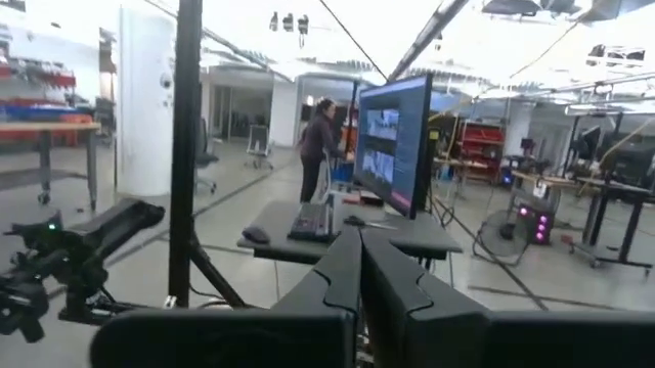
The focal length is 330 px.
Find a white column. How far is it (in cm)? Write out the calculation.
Pixel: (285, 108)
Endpoints: (282, 146), (286, 82)
Span in pixels = √((286 − 282)² + (146 − 82)²) = 64 px
Actual span ≈ 101.9 cm
Depth = focal length × actual span ÷ span in pixels = 330 × 101.9 ÷ 64 = 525.4 cm
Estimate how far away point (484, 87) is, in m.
4.884
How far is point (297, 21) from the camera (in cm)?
482.2
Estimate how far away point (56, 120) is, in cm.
338.1
